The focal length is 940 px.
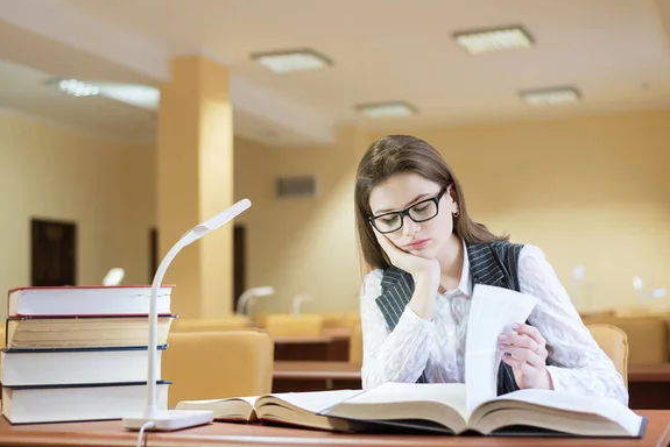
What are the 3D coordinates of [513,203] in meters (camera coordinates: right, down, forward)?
(2.33, -0.27, 12.29)

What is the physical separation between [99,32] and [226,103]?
1640 mm

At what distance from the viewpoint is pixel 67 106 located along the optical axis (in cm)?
1088

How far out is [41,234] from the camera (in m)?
11.6

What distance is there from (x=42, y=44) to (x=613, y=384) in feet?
20.4

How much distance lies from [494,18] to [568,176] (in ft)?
15.5

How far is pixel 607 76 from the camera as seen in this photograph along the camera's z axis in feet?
32.8

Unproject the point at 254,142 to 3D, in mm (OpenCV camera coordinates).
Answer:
(-1111, -1119, 12943)

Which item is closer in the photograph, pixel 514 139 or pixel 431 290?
pixel 431 290

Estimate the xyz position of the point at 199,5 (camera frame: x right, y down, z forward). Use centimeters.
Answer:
(-106, -171, 731)

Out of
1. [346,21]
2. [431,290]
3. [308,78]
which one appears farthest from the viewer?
[308,78]

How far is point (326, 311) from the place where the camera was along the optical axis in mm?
12152

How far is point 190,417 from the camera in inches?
57.7

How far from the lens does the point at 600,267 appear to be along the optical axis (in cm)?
1186

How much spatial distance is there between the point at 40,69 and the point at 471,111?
5634 mm

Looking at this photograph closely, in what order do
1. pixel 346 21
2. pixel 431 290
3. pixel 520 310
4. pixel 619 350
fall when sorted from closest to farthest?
pixel 520 310 → pixel 431 290 → pixel 619 350 → pixel 346 21

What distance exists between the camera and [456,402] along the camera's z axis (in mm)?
1414

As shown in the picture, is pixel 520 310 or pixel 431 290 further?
pixel 431 290

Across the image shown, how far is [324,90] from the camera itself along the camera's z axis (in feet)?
34.0

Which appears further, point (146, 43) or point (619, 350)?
point (146, 43)

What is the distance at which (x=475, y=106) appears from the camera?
11.4 meters

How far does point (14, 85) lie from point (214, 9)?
3455mm

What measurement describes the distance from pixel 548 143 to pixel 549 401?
11196 millimetres
